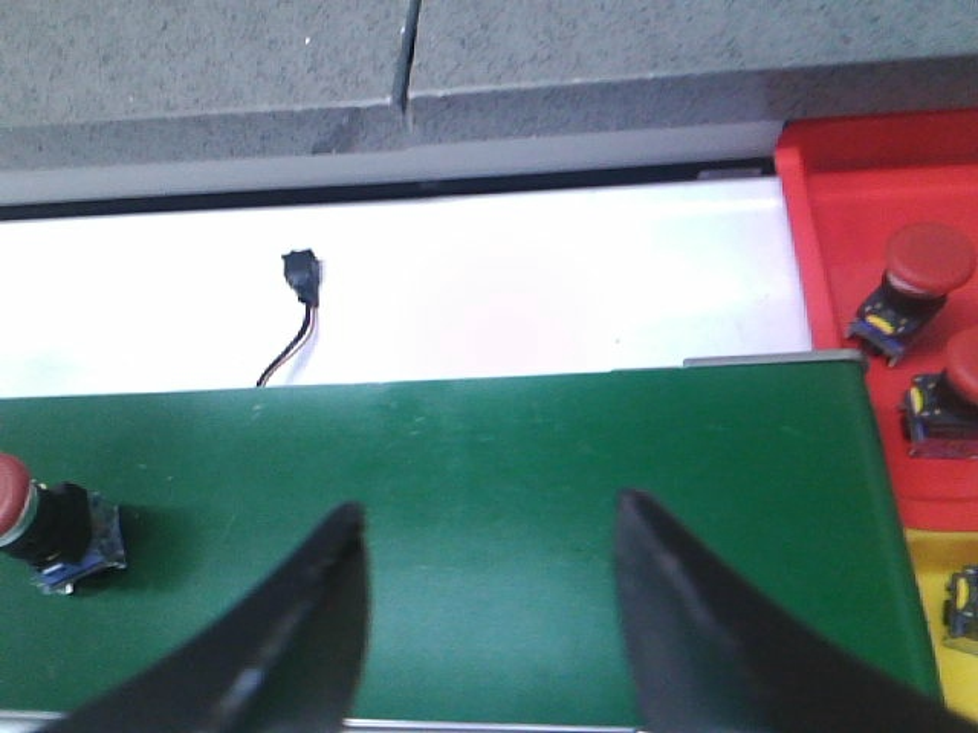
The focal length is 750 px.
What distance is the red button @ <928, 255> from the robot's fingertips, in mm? 310 mm in a straight line.
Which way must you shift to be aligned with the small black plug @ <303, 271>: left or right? Hmm, left.
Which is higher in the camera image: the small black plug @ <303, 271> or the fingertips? In the camera image, the small black plug @ <303, 271> appears higher than the fingertips.
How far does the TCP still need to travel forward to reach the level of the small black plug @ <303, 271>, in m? Close to 0.369 m.
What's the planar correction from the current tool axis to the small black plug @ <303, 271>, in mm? It's 121 mm to the left and 51 mm down.
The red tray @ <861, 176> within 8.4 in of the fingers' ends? No.
